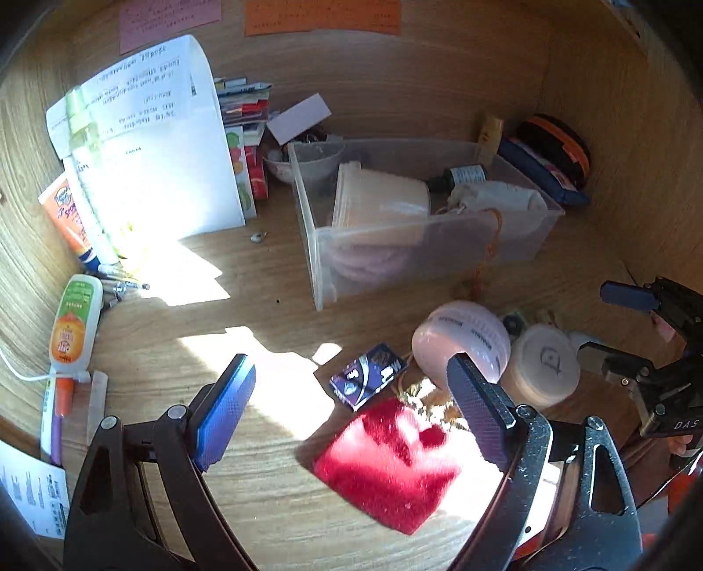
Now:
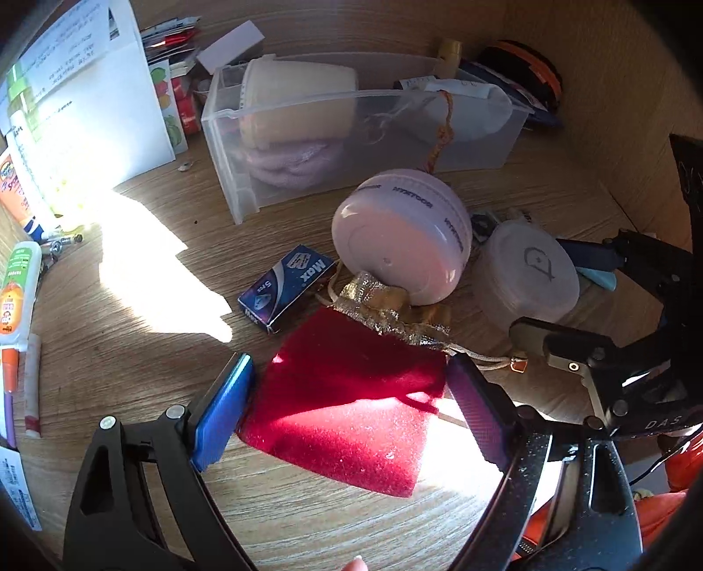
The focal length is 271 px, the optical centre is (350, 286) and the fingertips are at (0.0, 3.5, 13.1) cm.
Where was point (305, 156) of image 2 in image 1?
[380, 259]
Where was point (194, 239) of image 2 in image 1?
[278, 318]
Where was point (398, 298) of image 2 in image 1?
[445, 399]
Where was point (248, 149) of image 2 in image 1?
[332, 248]
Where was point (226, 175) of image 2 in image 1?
[317, 274]
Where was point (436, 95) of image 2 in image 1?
[488, 210]
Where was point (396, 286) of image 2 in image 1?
[447, 390]
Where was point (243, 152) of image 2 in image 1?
[327, 249]
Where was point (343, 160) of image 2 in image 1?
[409, 262]
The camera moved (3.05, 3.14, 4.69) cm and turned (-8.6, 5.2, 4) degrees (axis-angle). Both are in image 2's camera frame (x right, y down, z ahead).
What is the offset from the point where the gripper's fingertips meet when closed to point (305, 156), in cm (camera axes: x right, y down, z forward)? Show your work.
In image 1: (380, 259)
Lens distortion: too large to triangulate
Depth by eye ≈ 14.8 cm
Right of the camera ≈ -2.7 cm
Down from the camera ≈ -7.8 cm
From the fingertips = (right, down, depth) − fingertips = (-2.7, -7.8, 14.8) − (0.0, 3.5, 13.1) = (-2.7, -11.3, 1.7) cm
Is that point where the fingertips would close? no
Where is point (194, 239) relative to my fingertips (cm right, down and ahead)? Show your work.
In image 1: (278, 318)
Lens distortion: too large to triangulate
Depth by eye ≈ 16.2 cm
Right of the camera ≈ -10.7 cm
Down from the camera ≈ -3.2 cm
From the fingertips = (right, down, depth) − fingertips = (-10.7, -3.2, 16.2) − (0.0, 3.5, 13.1) = (-10.7, -6.7, 3.1) cm
Is that point where the fingertips would close? no
